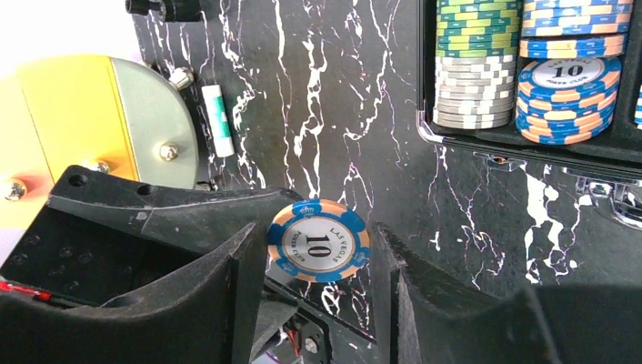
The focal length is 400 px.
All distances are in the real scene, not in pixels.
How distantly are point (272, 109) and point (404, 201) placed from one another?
6.65 inches

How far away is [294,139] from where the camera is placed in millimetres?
380

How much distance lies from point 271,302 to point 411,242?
180 mm

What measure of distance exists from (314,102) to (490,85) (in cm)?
18.3

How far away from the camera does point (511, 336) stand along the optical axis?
0.037m

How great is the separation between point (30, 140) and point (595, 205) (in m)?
0.467

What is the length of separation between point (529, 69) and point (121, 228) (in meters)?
0.206

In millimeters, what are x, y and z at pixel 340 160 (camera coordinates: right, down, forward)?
(17, -18, 341)

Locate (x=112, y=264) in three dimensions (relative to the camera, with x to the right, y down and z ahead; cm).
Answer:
(-10.0, 3.9, 19.2)

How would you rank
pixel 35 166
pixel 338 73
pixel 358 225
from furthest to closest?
1. pixel 35 166
2. pixel 338 73
3. pixel 358 225

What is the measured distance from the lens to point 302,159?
1.248 feet

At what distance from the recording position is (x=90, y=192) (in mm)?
193

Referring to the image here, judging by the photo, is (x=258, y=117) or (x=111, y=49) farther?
(x=111, y=49)

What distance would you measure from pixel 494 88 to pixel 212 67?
1.147 ft

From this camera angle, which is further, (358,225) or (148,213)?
(148,213)

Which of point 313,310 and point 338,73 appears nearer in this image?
point 338,73

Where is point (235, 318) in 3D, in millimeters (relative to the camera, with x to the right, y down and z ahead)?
(-21, 34, 99)

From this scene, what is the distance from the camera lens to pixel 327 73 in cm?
32.0

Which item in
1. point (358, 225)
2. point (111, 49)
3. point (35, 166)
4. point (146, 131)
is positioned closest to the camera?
point (358, 225)

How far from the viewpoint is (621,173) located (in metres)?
0.159

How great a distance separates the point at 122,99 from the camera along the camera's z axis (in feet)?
1.403

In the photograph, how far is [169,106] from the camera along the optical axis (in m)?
0.465

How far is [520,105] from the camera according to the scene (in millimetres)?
178
